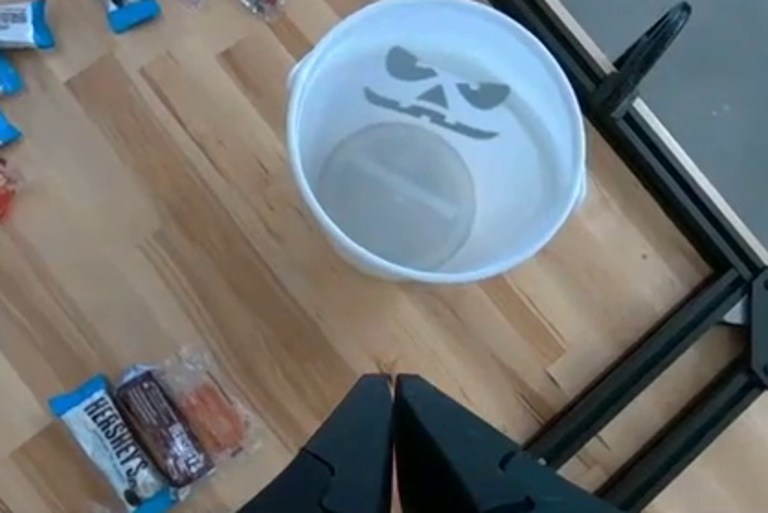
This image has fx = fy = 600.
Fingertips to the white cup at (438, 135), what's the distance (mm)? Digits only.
325
